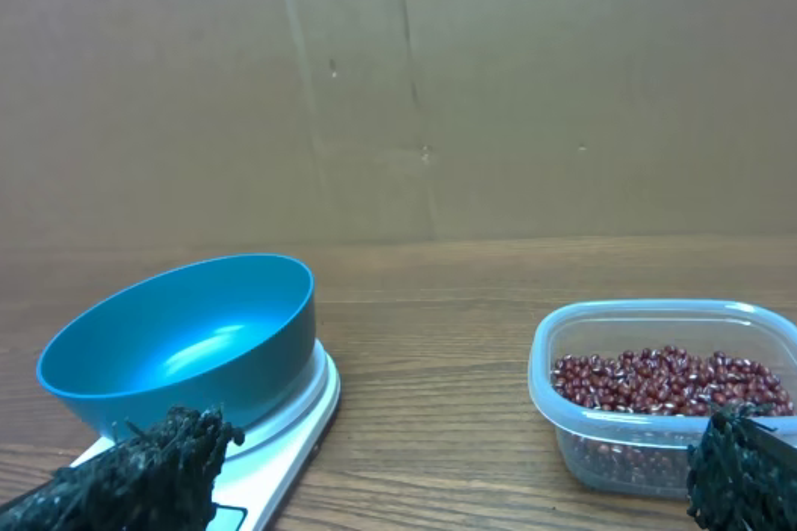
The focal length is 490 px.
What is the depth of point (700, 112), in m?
0.533
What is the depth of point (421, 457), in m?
0.325
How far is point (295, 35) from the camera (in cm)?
57.8
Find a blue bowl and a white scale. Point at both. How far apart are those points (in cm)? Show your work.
Blue bowl: at (194, 341), depth ~ 39.6 cm
White scale: at (282, 442), depth ~ 31.9 cm
Difference across the image ~ 11.3 cm
Depth difference = 39.6 - 31.9 = 7.7 cm
Total distance = sqrt(difference across the image**2 + depth difference**2) = sqrt(11.3**2 + 7.7**2) = 13.7 cm
